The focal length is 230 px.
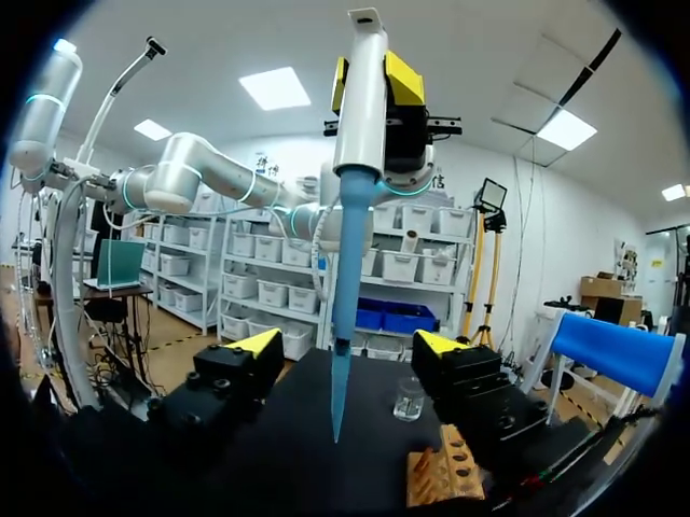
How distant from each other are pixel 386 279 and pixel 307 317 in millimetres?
764

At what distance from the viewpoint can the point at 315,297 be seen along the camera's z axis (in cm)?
197.2

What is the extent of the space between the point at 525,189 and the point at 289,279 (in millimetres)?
3074

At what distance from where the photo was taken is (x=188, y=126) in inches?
89.35

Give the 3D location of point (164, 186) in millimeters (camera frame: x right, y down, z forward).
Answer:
(-391, -139, 347)

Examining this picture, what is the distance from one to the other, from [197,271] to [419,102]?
3404mm

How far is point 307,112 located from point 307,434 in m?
2.669

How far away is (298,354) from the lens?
187.6 centimetres

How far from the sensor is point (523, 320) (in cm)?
201.9

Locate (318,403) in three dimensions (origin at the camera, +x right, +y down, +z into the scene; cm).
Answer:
(-6.7, 32.6, 41.1)

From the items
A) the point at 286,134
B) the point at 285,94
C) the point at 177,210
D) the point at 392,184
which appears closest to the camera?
the point at 392,184

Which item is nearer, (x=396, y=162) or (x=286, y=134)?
(x=396, y=162)

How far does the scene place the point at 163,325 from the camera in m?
1.920

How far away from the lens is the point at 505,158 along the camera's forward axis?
2.181m

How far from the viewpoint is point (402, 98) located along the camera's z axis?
0.119 meters

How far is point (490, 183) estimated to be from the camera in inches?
57.39

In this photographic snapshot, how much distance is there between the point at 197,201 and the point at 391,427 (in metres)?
2.868

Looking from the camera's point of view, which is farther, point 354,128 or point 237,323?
point 237,323

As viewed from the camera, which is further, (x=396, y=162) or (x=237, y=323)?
(x=237, y=323)

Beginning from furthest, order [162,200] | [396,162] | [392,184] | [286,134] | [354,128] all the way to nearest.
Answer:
[286,134] → [162,200] → [392,184] → [396,162] → [354,128]

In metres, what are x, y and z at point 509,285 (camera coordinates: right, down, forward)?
(1.808, 0.377, 2.092)

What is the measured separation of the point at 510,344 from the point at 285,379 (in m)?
2.669

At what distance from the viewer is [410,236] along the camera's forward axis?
5.468 ft
